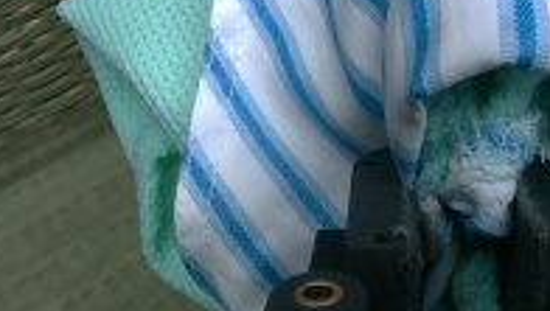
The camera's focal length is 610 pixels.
i need the depth for pixel (495, 303)
[metres] Tell me briefly.
Answer: That's 0.093 m.
depth from camera for pixel (12, 110)
[metres] Tell me briefly.
Answer: I'd estimate 0.374 m.
Who's farther from the camera here, pixel (1, 144) or pixel (180, 93)? Tell me briefly.
Answer: Pixel (1, 144) lies farther out.
camera to pixel (180, 4) distance pls
[metres] Tell me briefly.
Answer: The depth is 0.124 m.
Depth-wise, pixel (23, 54) or pixel (178, 133): which comes first? Tell me briefly.
Answer: pixel (178, 133)
Not the pixel distance, the real one: how far is pixel (180, 4) from pixel (23, 54) (metres)? Tell me briefly.
Answer: roughly 0.256 m
